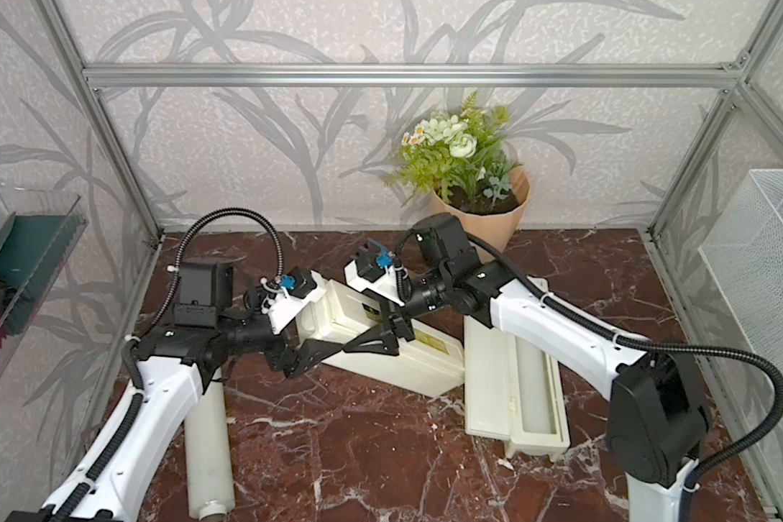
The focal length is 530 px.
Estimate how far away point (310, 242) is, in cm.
121.2
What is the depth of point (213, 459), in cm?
84.6
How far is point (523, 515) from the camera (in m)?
0.83
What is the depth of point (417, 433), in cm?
92.1
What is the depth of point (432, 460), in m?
0.89
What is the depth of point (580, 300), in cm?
110.4
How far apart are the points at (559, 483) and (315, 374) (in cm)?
46.2
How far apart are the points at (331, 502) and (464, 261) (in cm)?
45.1
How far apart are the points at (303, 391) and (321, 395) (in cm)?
3.4
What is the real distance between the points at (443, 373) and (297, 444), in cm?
28.1
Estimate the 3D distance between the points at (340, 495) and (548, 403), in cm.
37.5
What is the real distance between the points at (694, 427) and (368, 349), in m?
0.40
